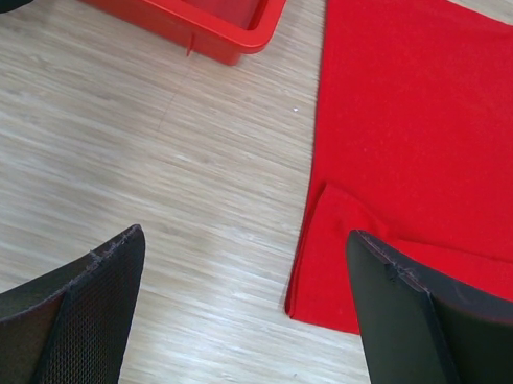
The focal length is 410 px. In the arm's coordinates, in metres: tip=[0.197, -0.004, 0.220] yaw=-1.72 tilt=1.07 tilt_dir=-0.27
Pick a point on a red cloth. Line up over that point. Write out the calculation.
Red cloth: at (452, 127)
Spot straight below the gripper: (198, 251)
Error right in the picture ≈ 0.260 m
Error up in the picture ≈ 0.129 m
Picture right, in the arm's axes = (cos(yaw), sin(yaw)) = (cos(-1.72), sin(-1.72)) = (-0.149, -0.989)
Picture up, in the arm's axes = (-sin(yaw), cos(yaw)) = (0.989, -0.149)
Move = error right * picture right + error up * picture up = 0.260 * (-0.149, -0.989) + 0.129 * (0.989, -0.149) = (0.089, -0.276) m
New position = tip + move = (0.197, -0.004) + (0.089, -0.276) = (0.286, -0.280) m
Length of the move = sqrt(0.089^2 + (-0.276)^2) = 0.290 m
Already lined up (within 0.02 m)? 0.290 >= 0.02, so no
